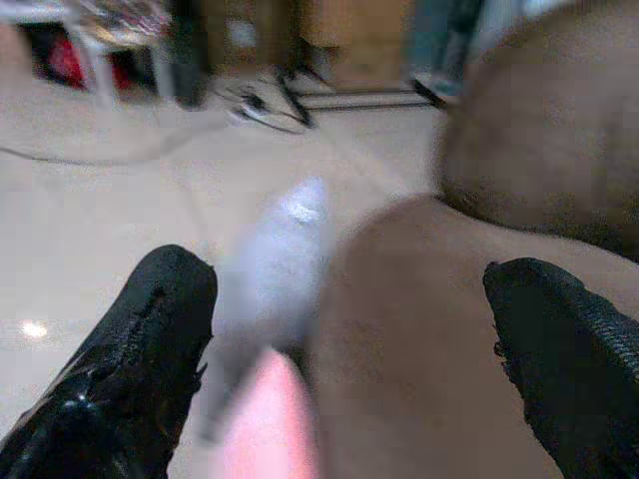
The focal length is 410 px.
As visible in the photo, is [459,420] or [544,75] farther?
[544,75]

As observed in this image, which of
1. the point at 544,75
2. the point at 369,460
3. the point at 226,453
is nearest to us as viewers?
the point at 369,460

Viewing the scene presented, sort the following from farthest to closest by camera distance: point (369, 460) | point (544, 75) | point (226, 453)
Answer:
1. point (544, 75)
2. point (226, 453)
3. point (369, 460)

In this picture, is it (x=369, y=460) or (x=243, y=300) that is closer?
(x=369, y=460)

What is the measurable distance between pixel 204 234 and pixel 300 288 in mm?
643

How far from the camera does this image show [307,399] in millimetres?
436

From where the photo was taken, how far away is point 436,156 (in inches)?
23.06

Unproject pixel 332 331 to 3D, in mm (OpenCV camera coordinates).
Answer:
(11, 99, 424)

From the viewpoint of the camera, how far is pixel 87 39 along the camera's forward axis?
4.413ft

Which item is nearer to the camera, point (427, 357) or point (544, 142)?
point (427, 357)

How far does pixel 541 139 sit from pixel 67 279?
968 mm

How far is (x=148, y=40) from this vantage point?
136.2 centimetres

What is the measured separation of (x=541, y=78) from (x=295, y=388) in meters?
0.459

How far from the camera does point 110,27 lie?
1.323m

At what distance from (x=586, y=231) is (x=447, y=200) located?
0.192 m

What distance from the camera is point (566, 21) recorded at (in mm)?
484

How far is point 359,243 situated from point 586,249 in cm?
30.8

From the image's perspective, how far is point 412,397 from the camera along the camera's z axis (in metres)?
0.347

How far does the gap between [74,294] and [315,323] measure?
2.240 feet

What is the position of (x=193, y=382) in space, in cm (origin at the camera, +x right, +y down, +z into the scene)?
(-2.6, 2.9, 8.1)

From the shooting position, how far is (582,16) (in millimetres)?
480

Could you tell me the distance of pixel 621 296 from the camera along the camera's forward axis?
46.8 cm

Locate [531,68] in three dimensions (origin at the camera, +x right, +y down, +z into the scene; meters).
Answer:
(0.251, -0.202, 0.486)
